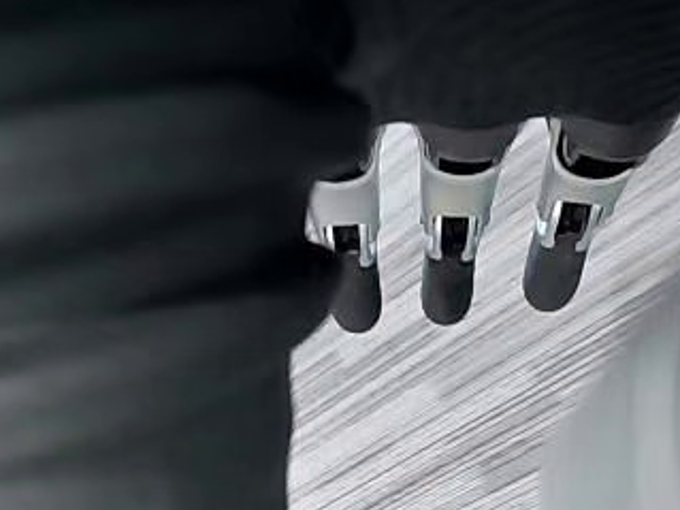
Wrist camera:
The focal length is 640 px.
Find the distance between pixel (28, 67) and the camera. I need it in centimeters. 4.6
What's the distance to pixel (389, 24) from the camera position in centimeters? 7.0
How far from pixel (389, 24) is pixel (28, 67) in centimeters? 3.6
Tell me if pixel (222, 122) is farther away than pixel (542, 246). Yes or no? no
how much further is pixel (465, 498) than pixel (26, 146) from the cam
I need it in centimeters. 57.4
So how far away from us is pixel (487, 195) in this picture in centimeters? 16.0
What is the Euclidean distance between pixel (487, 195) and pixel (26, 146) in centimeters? 12.8
